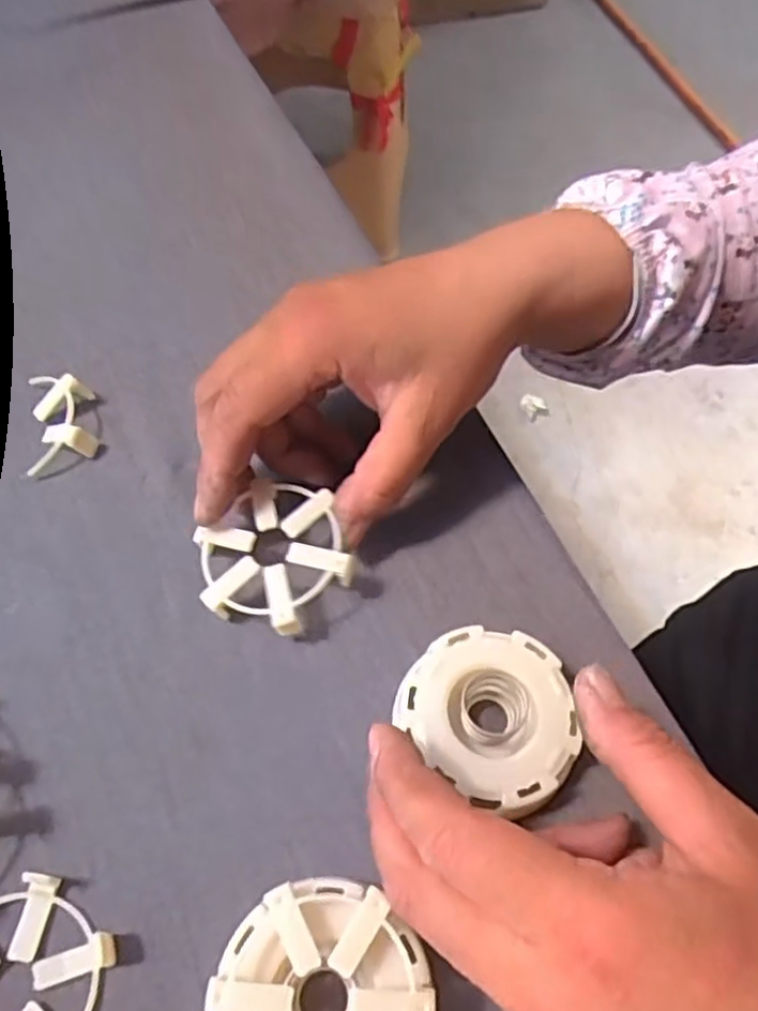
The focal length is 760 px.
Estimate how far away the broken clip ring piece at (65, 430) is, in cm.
34.3
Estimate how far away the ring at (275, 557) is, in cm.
30.0
